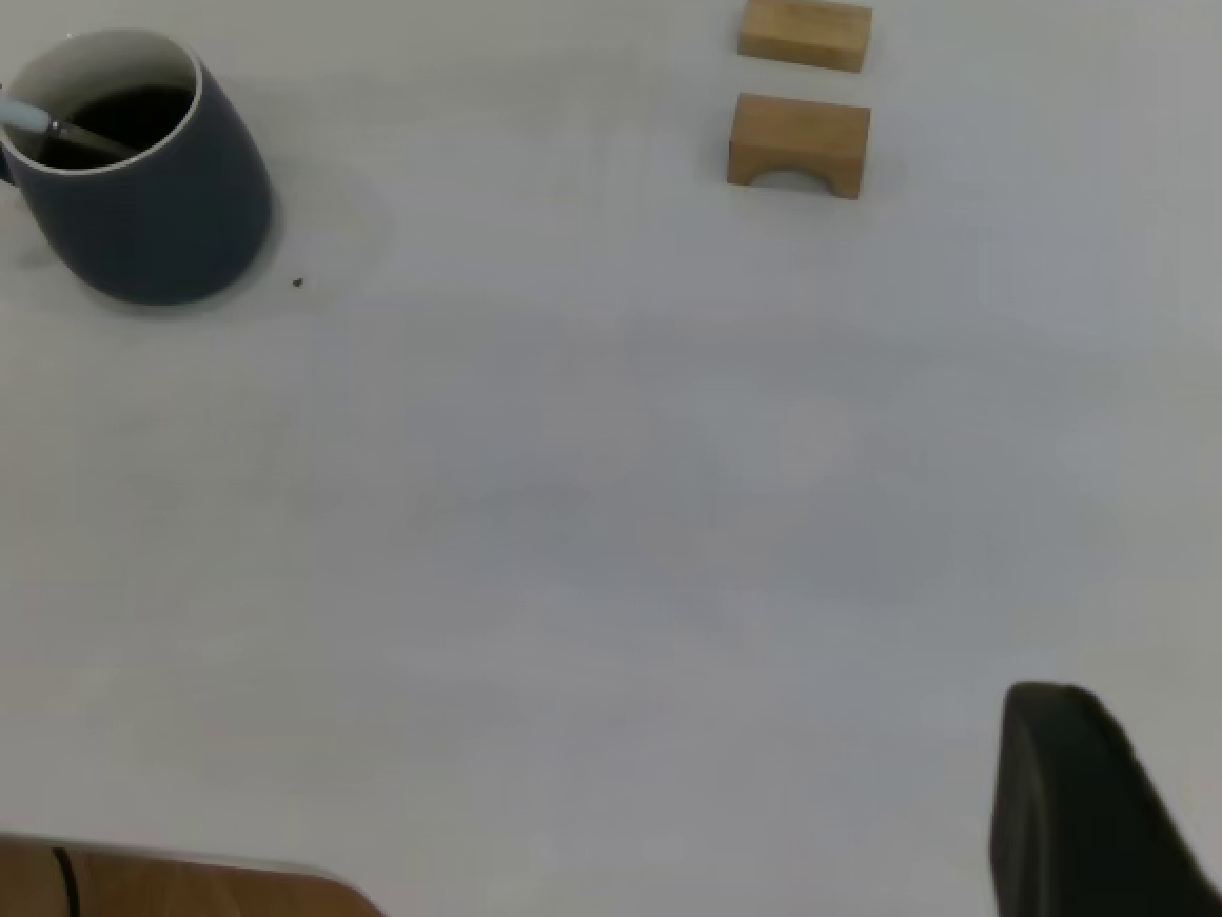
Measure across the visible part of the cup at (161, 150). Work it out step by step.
Actual size ≈ 9.3 cm
Endpoints: (45, 235), (229, 102)
Size in the image = √((229 − 45)² + (235 − 102)²) = 227 px
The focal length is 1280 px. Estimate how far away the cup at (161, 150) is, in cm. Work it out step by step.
Distance from the camera = focal length × actual size ÷ size in the image = 1280 × 9.3 ÷ 227 = 52.4 cm
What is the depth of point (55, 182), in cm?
49.2
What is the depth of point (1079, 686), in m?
0.477
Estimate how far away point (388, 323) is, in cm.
55.1
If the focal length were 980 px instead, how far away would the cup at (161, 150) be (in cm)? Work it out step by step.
Distance from the camera = focal length × actual size ÷ size in the image = 980 × 9.3 ÷ 227 = 40.1 cm
